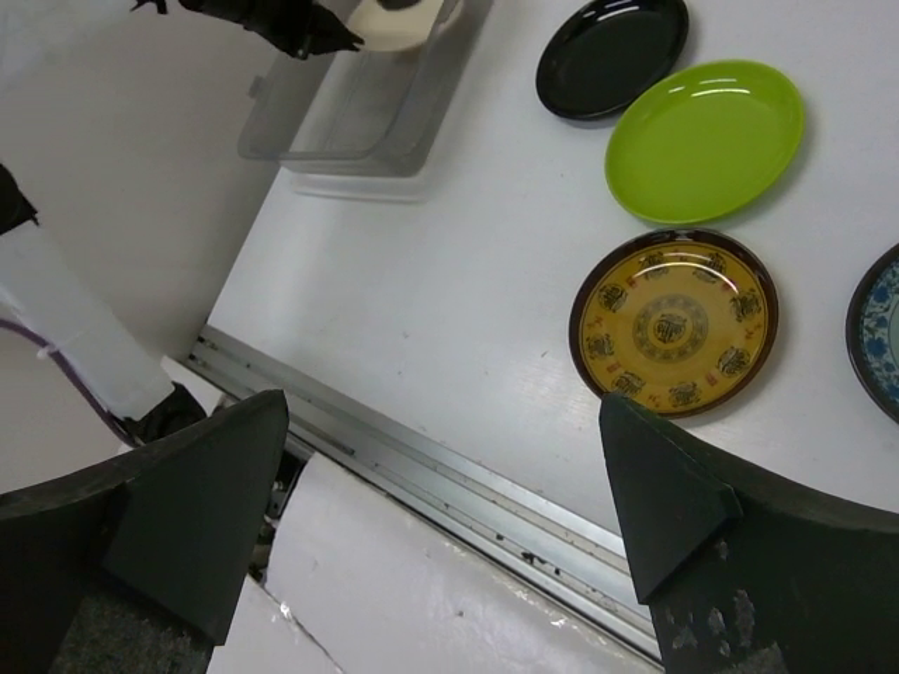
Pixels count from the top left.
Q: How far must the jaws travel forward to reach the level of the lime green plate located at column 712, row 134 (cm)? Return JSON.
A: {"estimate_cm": 33.4}
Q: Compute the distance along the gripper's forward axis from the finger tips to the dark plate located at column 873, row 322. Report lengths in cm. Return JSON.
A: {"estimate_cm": 14.6}
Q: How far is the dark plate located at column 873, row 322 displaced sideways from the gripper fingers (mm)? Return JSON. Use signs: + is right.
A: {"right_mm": 262}
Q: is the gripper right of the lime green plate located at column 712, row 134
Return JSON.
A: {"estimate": false}
